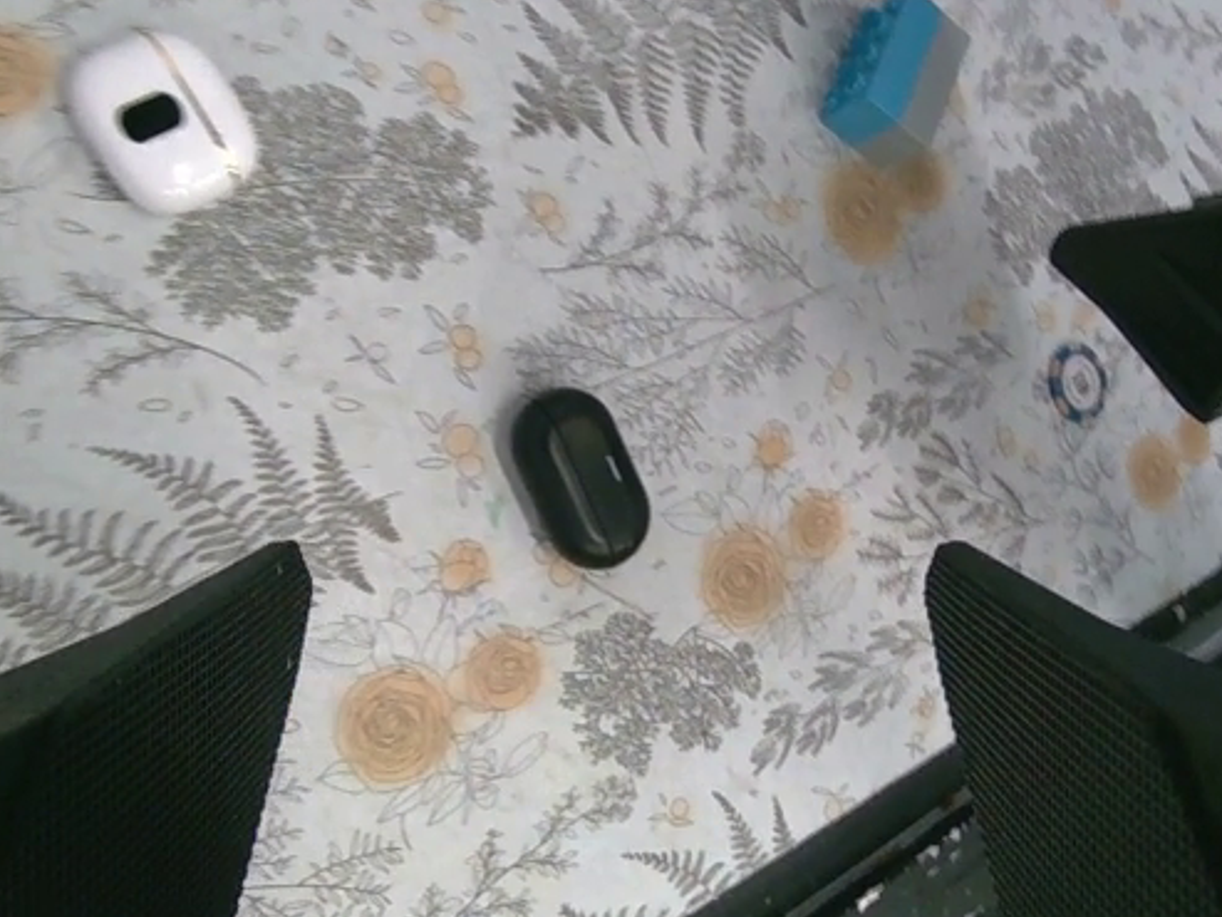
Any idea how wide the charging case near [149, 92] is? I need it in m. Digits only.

0.044

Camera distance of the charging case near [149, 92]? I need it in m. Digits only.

0.316

